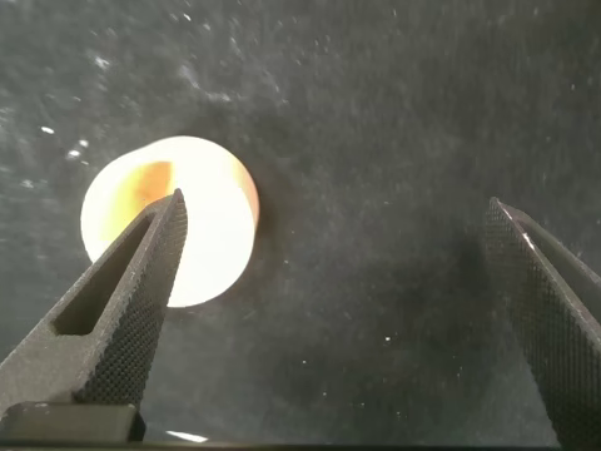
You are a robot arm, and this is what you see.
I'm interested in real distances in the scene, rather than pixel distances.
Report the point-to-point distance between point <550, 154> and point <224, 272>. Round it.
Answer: 14cm
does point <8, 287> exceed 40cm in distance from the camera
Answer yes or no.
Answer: no
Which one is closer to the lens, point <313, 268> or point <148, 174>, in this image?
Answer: point <148, 174>
